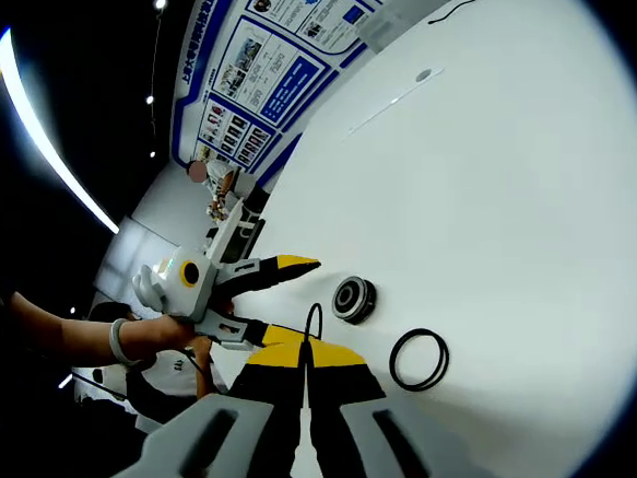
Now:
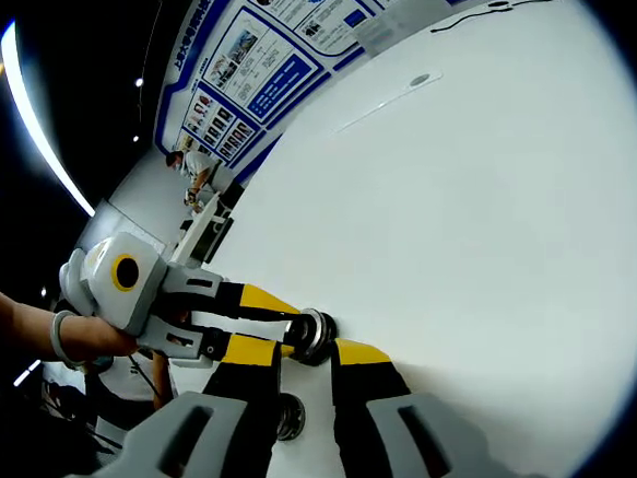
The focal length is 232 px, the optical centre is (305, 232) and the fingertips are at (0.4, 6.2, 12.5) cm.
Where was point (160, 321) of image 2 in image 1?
[214, 313]
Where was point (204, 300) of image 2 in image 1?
[251, 277]
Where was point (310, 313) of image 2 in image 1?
[354, 280]
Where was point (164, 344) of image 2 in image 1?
[217, 331]
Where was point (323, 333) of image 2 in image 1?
[365, 296]
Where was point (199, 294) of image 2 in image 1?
[247, 274]
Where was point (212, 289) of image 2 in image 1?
[255, 267]
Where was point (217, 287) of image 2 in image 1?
[259, 264]
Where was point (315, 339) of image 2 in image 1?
[357, 302]
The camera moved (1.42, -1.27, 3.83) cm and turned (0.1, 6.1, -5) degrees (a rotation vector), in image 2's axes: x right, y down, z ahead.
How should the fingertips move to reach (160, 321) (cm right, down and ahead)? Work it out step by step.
Same point in image 1: (214, 313)
Lens distortion: too large to triangulate
Depth ~ 15.3 cm
Right of the camera ~ -12.0 cm
Down from the camera ~ 7.3 cm
Offset = (right, down, depth) - fingertips = (-12.0, 7.3, 15.3) - (0.4, 6.2, 12.5) = (-12.4, 1.1, 2.8) cm
Between the fingers? no
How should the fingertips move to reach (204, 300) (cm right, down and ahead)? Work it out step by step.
Same point in image 1: (251, 277)
Lens distortion: too large to triangulate
Depth ~ 17.0 cm
Right of the camera ~ -8.2 cm
Down from the camera ~ 5.5 cm
Offset = (right, down, depth) - fingertips = (-8.2, 5.5, 17.0) - (0.4, 6.2, 12.5) = (-8.6, -0.7, 4.5) cm
Between the fingers? no
